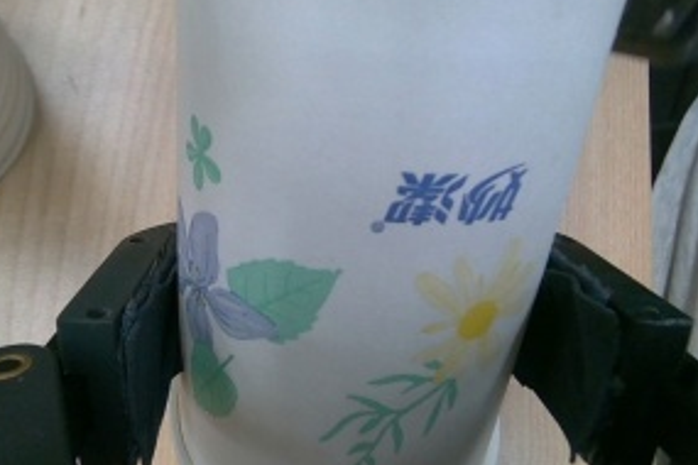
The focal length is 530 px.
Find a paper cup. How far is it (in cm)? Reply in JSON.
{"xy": [390, 79], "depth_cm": 5.3}
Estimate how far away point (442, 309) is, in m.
0.07
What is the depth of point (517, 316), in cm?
7.6
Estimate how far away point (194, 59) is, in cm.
6.5
